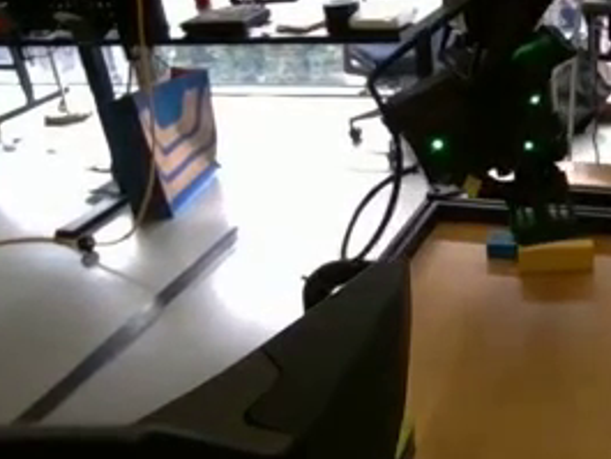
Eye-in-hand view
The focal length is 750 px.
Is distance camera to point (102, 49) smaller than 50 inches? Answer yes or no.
No.
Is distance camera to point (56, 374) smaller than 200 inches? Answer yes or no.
Yes.
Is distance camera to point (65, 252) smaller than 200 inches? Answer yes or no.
Yes.
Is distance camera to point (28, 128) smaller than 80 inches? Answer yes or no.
No.
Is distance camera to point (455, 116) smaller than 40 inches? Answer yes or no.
Yes.
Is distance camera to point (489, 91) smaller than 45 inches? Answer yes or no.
Yes.
